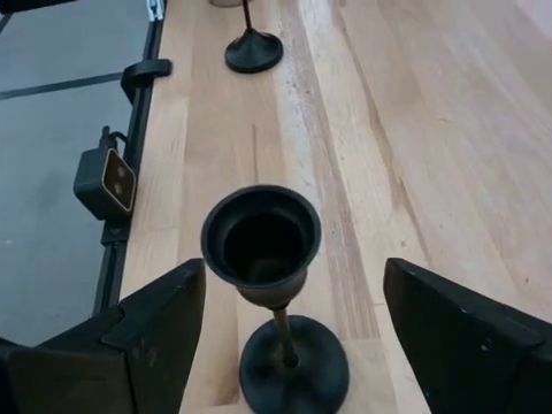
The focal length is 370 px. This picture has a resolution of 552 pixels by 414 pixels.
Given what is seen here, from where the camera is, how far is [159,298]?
0.254 feet

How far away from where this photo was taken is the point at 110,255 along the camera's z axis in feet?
0.995

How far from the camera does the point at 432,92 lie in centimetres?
36.7

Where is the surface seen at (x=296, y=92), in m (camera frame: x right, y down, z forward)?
(0.021, -0.119, 0.391)

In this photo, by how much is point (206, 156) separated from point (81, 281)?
1.219 meters

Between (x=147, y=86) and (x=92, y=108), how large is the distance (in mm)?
1758

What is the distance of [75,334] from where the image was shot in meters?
0.063

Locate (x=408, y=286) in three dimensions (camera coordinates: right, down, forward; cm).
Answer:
(3.1, 1.9, 9.0)

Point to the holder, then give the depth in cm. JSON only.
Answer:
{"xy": [265, 286], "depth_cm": 9.7}

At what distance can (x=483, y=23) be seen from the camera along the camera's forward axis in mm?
421

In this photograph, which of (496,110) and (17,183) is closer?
(496,110)

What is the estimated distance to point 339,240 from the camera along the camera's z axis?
0.288 meters

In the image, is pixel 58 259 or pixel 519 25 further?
pixel 58 259

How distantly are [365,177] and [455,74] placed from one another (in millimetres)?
161

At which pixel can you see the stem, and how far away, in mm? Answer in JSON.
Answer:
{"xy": [254, 48], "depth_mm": 423}

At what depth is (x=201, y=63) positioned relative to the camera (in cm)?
44.2

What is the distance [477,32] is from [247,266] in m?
0.425

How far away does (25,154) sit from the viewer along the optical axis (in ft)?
5.853

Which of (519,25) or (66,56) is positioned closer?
(519,25)
